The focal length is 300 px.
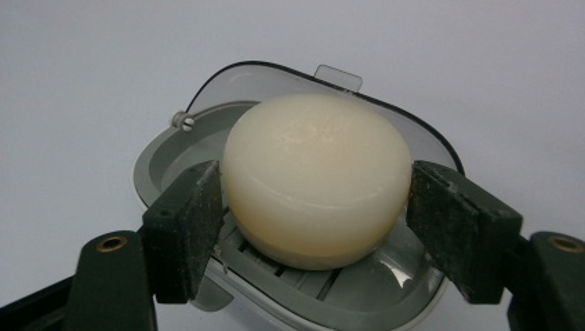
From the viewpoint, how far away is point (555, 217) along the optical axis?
0.138m

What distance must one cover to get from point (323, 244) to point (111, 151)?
183 millimetres

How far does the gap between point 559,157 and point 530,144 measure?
1.4 centimetres

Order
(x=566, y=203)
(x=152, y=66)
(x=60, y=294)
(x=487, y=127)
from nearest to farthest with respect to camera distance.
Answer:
(x=60, y=294), (x=566, y=203), (x=487, y=127), (x=152, y=66)

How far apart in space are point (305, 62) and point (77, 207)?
0.178 meters

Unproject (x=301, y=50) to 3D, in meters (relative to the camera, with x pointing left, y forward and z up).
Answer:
(-0.007, 0.220, 0.084)

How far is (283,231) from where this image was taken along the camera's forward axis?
3.44 inches

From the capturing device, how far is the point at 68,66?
0.263 m

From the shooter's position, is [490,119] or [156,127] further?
[156,127]

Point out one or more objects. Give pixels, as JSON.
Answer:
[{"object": "round cream soap bar", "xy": [313, 171]}, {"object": "grey soap box", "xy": [173, 162]}]

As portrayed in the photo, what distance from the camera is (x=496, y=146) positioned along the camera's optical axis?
6.28 inches

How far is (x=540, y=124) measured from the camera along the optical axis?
0.528ft

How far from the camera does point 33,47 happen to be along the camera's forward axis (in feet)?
0.945

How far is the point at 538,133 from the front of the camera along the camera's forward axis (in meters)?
0.159

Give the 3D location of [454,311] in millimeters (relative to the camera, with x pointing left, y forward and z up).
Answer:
(-70, 128, -63)

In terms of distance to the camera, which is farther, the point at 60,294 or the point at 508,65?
the point at 508,65

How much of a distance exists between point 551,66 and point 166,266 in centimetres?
22.7

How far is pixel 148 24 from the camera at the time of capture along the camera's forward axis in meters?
0.273
